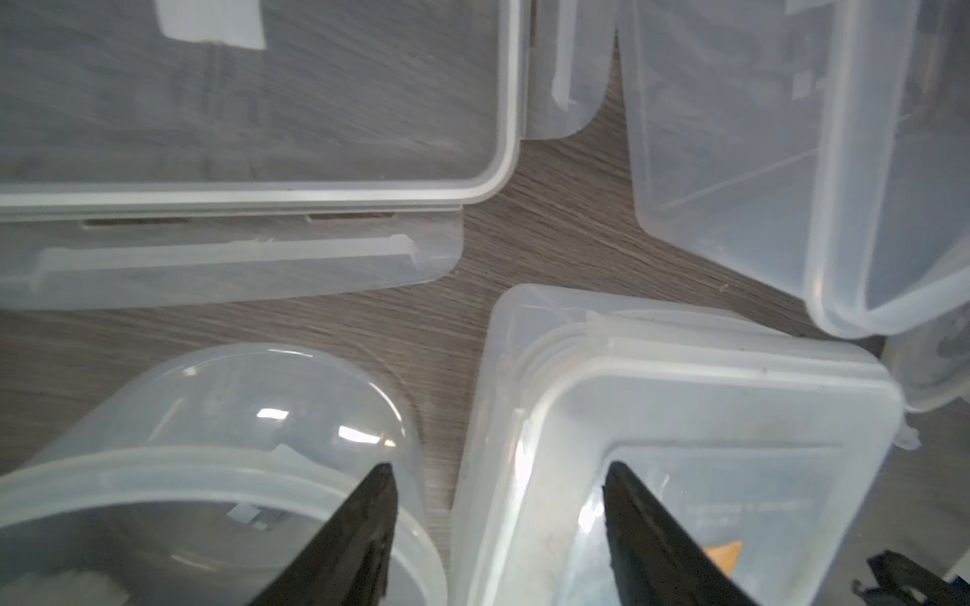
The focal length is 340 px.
the loose rectangular lid @ <252, 104> left/right from fingers = 8.2 cm left
remaining gripper advance to the loose rectangular lid @ <252, 104> = 6.7 cm
wrist-cam vertical offset from the tool axis to the loose rectangular lid @ <252, 104> = 9.0 cm up
